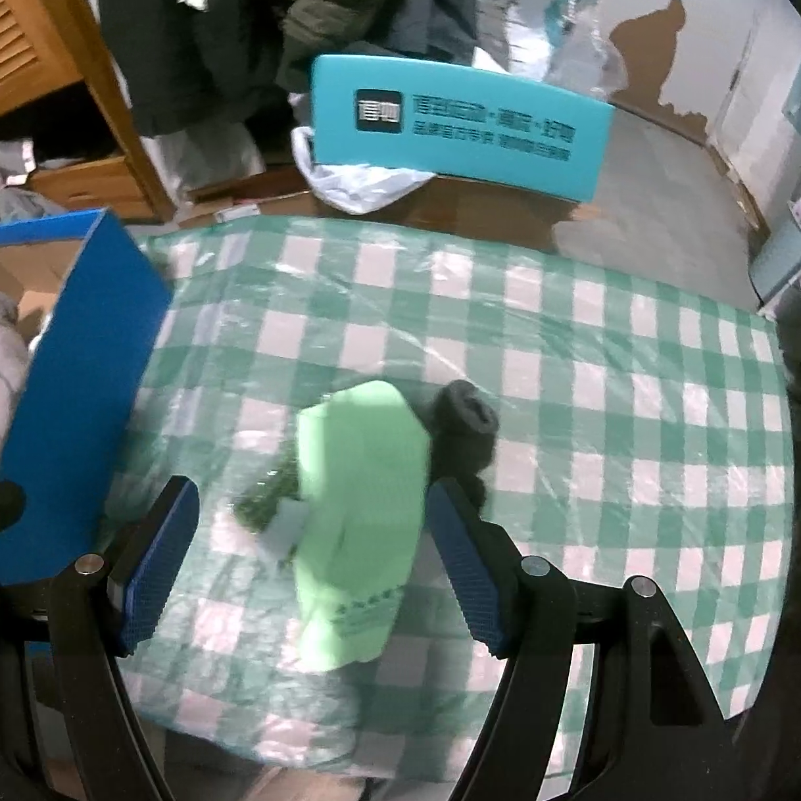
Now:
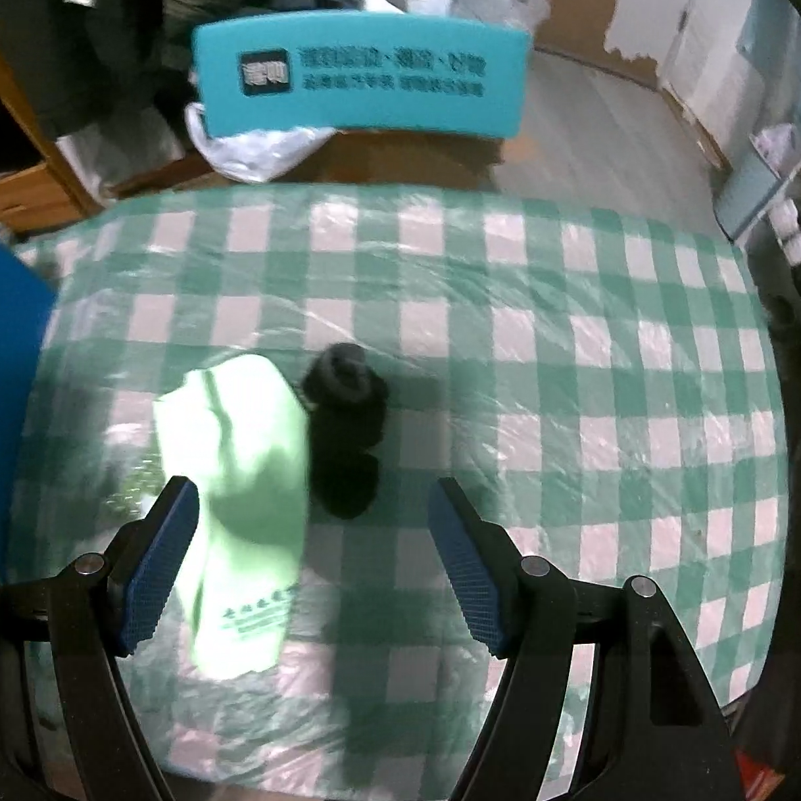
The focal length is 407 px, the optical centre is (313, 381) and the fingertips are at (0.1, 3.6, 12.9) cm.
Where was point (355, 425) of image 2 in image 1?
[471, 451]
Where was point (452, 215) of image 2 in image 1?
[549, 277]
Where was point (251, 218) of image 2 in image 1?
[378, 254]
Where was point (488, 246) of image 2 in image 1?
[575, 308]
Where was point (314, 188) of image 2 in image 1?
[434, 235]
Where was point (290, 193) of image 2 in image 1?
[413, 238]
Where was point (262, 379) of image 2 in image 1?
[394, 403]
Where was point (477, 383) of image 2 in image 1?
[559, 424]
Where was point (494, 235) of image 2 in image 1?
[580, 299]
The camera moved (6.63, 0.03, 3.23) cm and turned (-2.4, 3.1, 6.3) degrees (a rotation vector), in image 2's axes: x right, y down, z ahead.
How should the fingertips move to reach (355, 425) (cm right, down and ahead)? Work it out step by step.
In image 1: (471, 451)
Lens distortion: too large to triangulate
Estimated depth ≈ 19.9 cm
Right of the camera = (x − centre x) × depth ÷ focal length = (355 − 313) × 19.9 ÷ 407 = 2.1 cm
Down from the camera = (y − centre y) × depth ÷ focal length = (425 − 381) × 19.9 ÷ 407 = 2.2 cm
Offset = (right, down, depth) − fingertips = (2.1, 2.2, 19.9) − (0.1, 3.6, 12.9) = (2.0, -1.4, 7.0) cm
Would the fingertips close on that exact spot? no
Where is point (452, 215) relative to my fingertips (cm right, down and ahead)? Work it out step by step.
In image 1: (549, 277)
Lens distortion: too large to triangulate
Estimated depth ≈ 24.9 cm
Right of the camera ≈ 9.5 cm
Down from the camera ≈ -11.3 cm
Offset = (right, down, depth) − fingertips = (9.5, -11.3, 24.9) − (0.1, 3.6, 12.9) = (9.4, -14.9, 12.0) cm
Would the fingertips close on that exact spot? no
